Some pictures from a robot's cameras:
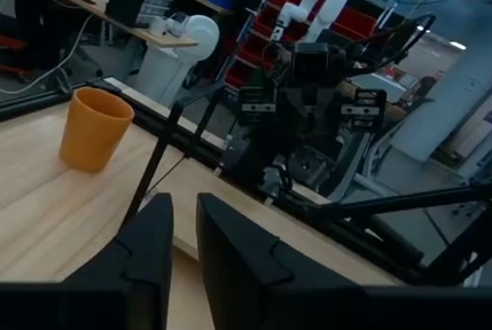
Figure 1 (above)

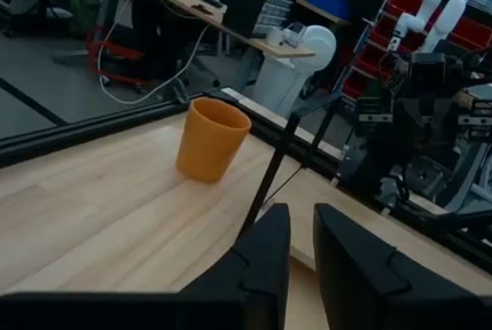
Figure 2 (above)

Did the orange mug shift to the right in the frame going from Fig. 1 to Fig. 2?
Yes
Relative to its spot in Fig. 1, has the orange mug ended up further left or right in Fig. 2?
Right
